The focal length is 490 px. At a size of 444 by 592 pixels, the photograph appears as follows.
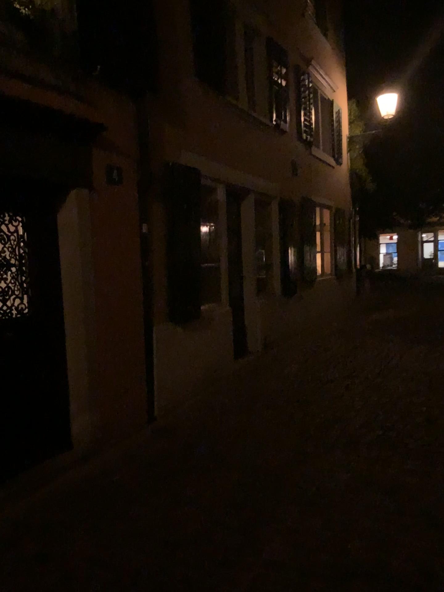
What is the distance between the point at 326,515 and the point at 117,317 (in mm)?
2200

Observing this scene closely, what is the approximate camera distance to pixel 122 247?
4133 mm

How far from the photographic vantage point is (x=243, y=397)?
194 inches

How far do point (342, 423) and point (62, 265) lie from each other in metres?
2.61

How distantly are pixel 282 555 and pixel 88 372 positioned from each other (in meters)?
1.96

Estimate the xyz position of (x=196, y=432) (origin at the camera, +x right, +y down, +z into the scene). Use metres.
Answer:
(-0.20, 1.19, 4.12)

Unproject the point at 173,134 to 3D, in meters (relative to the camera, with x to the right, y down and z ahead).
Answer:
(-0.47, -1.52, 4.83)

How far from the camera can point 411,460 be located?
340 centimetres

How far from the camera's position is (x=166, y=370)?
471cm

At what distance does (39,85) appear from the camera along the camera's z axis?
3.29 meters

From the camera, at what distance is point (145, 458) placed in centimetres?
368

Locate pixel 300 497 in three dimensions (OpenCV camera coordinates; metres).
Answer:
(0.49, 1.27, 3.03)

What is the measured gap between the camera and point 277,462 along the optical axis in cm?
352

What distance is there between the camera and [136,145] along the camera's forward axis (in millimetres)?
4289

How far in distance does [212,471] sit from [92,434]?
3.32ft

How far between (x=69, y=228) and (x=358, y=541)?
2.77m

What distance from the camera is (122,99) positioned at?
415 centimetres
